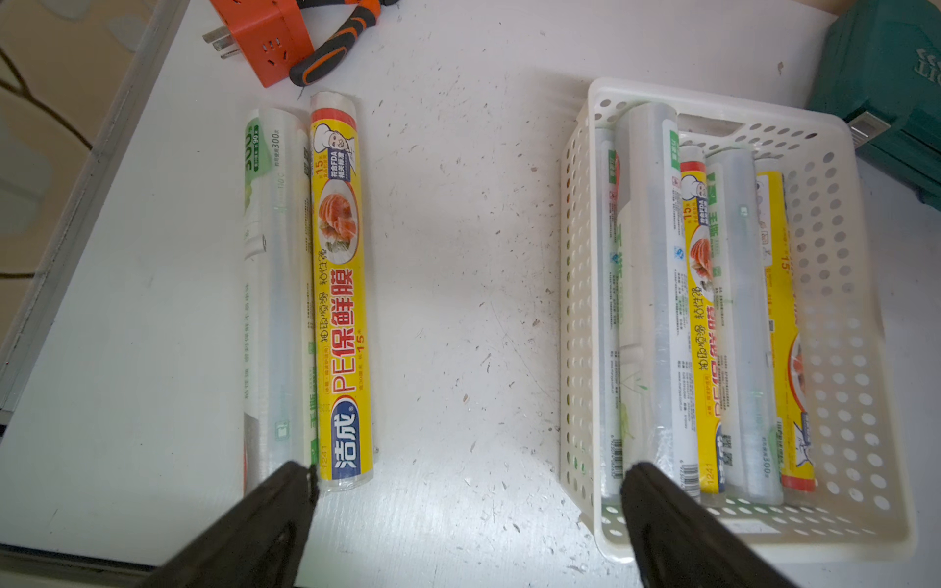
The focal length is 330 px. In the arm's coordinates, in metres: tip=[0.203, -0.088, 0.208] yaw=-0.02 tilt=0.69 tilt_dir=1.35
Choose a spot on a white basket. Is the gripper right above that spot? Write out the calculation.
White basket: at (857, 523)
Spot straight below the gripper: (432, 402)
Gap right in the picture ≈ 0.332 m
Gap up in the picture ≈ -0.085 m
Picture right, in the arm's axes = (cos(yaw), sin(yaw)) = (cos(-0.02), sin(-0.02)) = (1.000, -0.020)
Picture up, in the arm's axes = (-sin(yaw), cos(yaw)) = (0.020, 1.000)
Move = gap right · picture right + gap up · picture up = 0.332 · (1.000, -0.020) + (-0.085) · (0.020, 1.000) = (0.330, -0.092) m
Target = tip + move = (0.203, -0.088) + (0.330, -0.092) = (0.533, -0.180) m
Length of the move = √(0.330² + (-0.092)²) = 0.343 m
Lined up (within 0.02 m)? 0.343 ≥ 0.02, so no
